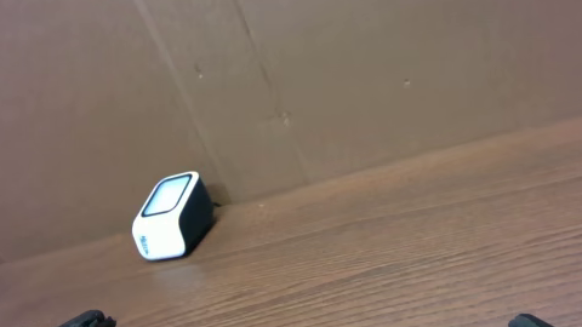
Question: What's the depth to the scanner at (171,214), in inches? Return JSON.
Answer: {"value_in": 22.3}

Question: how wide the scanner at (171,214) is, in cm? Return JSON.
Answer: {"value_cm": 14.0}

